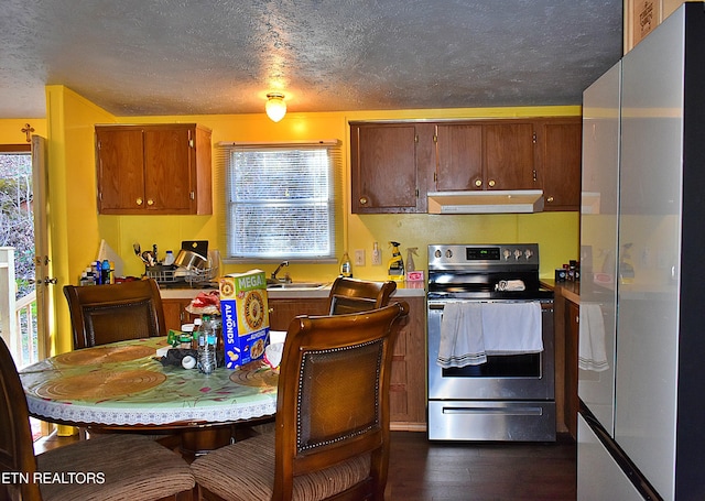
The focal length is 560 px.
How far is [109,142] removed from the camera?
4.04 metres

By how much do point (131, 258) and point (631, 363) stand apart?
3.95 m

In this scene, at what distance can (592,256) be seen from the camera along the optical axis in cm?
179

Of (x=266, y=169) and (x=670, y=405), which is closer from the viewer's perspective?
(x=670, y=405)

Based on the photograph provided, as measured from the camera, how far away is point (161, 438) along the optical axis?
2365 mm

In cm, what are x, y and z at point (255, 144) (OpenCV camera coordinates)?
(-74, -80, 425)

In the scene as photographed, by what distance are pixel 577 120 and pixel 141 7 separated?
290cm

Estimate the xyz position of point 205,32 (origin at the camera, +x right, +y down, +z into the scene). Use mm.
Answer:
(-680, -1009, 2596)

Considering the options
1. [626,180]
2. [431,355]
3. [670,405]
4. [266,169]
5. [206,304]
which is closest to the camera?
[670,405]

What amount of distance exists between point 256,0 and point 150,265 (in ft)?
8.44

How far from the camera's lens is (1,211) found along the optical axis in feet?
15.3

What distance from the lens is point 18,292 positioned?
4.73 m

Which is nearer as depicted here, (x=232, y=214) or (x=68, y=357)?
(x=68, y=357)

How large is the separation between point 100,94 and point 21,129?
4.12 feet

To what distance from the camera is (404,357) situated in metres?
3.77

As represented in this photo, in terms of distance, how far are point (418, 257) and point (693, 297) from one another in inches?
126

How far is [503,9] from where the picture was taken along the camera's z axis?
2.35 meters

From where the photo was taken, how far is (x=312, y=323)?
1.42 m

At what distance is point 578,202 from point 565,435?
1.57 metres

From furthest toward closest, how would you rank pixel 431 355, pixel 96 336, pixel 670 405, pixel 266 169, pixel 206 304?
pixel 266 169 → pixel 431 355 → pixel 96 336 → pixel 206 304 → pixel 670 405

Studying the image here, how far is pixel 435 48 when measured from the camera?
286 centimetres

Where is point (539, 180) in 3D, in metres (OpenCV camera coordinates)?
(1.30, -0.49, 3.91)

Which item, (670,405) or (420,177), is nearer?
(670,405)
